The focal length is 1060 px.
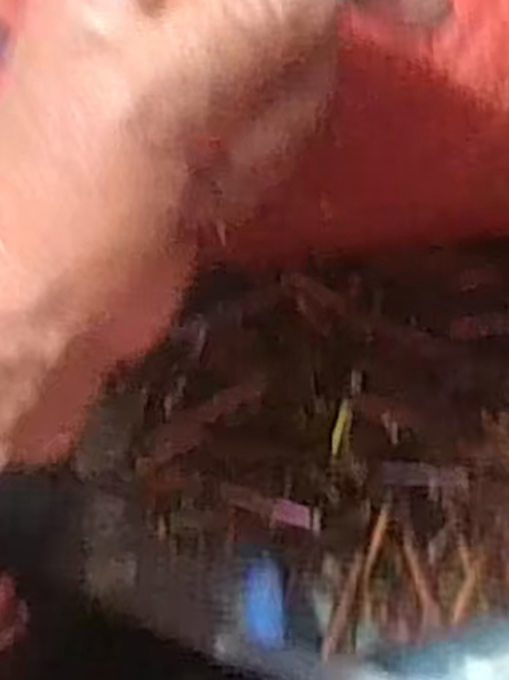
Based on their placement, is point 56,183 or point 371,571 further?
point 371,571

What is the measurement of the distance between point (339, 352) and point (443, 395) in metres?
0.07

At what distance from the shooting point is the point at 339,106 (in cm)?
27.4

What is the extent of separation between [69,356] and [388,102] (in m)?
0.11

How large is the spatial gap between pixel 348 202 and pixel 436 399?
1.210 feet

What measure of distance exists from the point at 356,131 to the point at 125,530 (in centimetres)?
53.9

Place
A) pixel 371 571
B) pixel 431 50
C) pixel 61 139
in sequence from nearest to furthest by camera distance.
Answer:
pixel 61 139, pixel 431 50, pixel 371 571

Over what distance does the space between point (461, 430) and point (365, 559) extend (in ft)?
0.36

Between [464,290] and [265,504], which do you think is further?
[265,504]

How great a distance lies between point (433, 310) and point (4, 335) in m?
0.44

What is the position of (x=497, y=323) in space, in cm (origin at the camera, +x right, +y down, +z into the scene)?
(14.2, -1.0, 62.5)

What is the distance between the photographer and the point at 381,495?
0.67 m

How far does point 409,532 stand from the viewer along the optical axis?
0.68 meters

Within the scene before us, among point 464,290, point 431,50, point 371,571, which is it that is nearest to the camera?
point 431,50

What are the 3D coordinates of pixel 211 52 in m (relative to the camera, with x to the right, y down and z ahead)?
(-0.008, -0.054, 0.197)

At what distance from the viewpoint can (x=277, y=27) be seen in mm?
200

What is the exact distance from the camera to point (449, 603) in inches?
27.36

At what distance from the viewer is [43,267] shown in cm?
20.9

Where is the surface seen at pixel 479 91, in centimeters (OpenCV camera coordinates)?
(5.9, -6.5, 27.4)

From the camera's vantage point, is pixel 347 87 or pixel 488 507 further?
pixel 488 507

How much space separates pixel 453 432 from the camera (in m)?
0.65

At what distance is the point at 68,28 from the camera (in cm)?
21.1

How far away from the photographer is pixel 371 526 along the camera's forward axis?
2.224 feet
